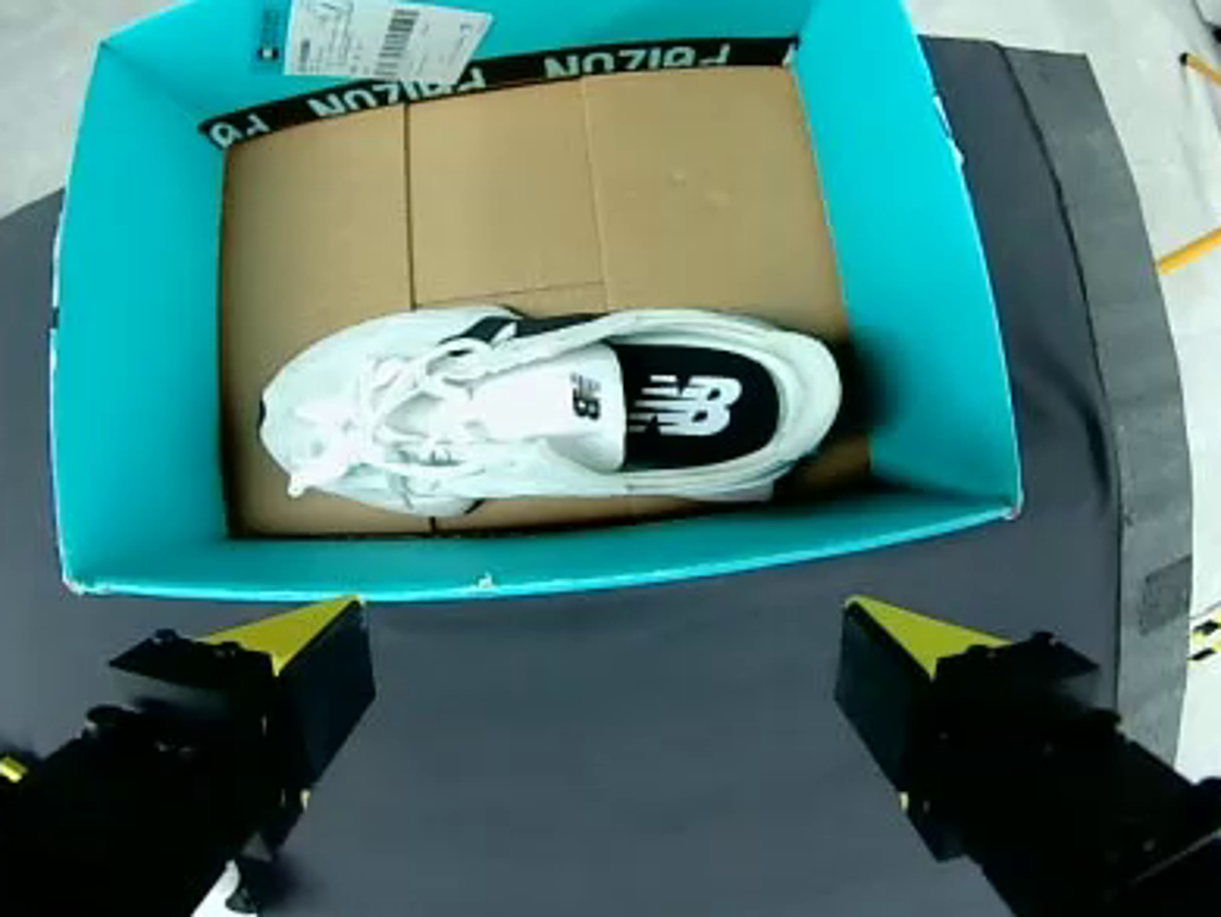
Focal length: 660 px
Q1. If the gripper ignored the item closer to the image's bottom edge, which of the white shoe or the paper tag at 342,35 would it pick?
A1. the paper tag

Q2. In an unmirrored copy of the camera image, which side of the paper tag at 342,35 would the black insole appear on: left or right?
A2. right

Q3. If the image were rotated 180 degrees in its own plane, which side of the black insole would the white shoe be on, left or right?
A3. right

